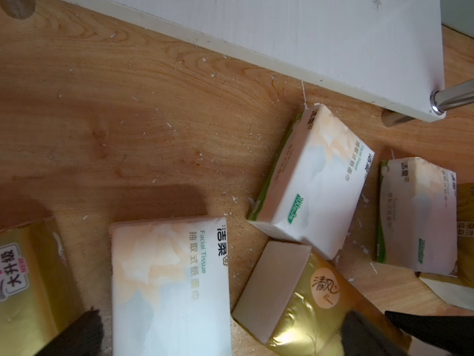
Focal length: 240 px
end effector approach distance the white pack at pixel 168,305 (centimeters)	5.6
sideways move to the white pack at pixel 168,305 (centimeters)	3.5 left
